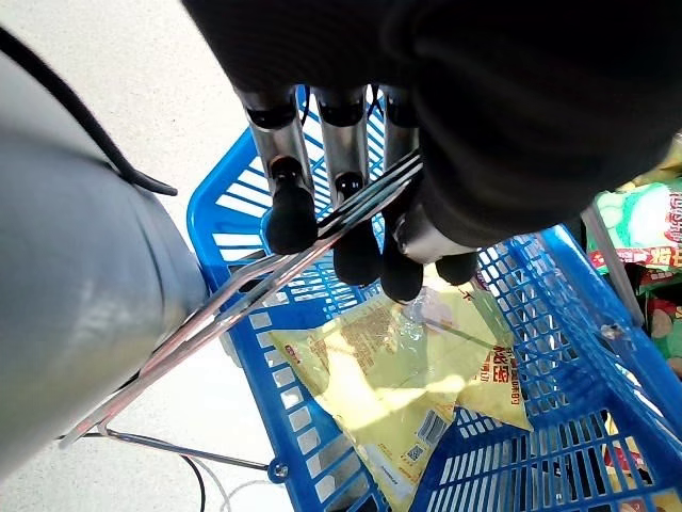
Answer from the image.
Q: Distance of the surface at (383, 486) from the lens in centimeters? A rough figure will do.
A: approximately 27 centimeters
Q: depth of the surface at (540, 225)
Measure in centimeters. A rough figure will do.
A: approximately 7 centimeters
Q: Please tell me the depth of the surface at (103, 178) as seen from the camera. Measure in centimeters. A rough figure will do.
A: approximately 16 centimeters
Q: Tell me how far it is between the surface at (118, 393) and the surface at (540, 225). Measure in centimeters. A rough figure will do.
A: approximately 19 centimeters
Q: Does the gap between the lens and the surface at (549, 495) exceed 62 centimeters?
A: no
Q: Work out how far the surface at (118, 393) is from the camera's viewpoint. Measure in centimeters. A rough figure will do.
A: approximately 17 centimeters
